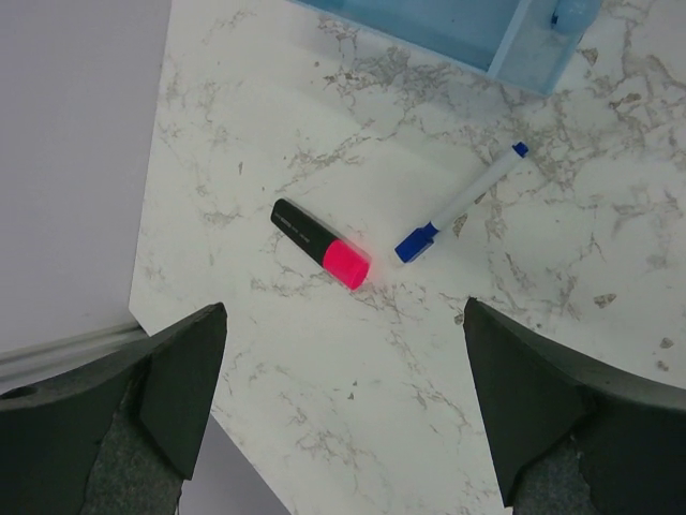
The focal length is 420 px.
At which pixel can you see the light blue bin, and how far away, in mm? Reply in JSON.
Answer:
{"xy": [461, 26], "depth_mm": 249}

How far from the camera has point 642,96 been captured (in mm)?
202

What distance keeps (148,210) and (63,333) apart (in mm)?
202

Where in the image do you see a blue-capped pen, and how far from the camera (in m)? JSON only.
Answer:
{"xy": [461, 205], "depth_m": 0.262}

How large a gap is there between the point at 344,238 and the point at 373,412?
14.1 cm

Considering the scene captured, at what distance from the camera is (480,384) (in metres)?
0.132

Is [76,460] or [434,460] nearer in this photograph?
[76,460]

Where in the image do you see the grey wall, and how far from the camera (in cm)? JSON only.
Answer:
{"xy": [75, 161], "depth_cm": 45.3}

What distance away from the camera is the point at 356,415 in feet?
1.145

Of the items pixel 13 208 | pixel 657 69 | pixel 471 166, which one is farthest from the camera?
pixel 13 208

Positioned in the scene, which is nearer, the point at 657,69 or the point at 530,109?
the point at 657,69

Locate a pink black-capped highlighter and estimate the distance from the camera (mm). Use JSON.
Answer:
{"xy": [319, 259], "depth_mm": 330}

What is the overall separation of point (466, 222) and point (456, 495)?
0.194 meters

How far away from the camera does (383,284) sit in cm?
31.5

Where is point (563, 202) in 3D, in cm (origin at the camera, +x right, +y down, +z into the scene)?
(11.8, -3.1, 23.0)

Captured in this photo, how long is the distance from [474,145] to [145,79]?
0.387m

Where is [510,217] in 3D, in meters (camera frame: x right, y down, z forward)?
(0.096, -0.025, 0.249)

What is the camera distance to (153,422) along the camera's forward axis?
3.70 inches

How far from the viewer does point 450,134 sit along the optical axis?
26.6cm

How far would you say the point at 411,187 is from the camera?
0.289 meters

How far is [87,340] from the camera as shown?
56.8 cm
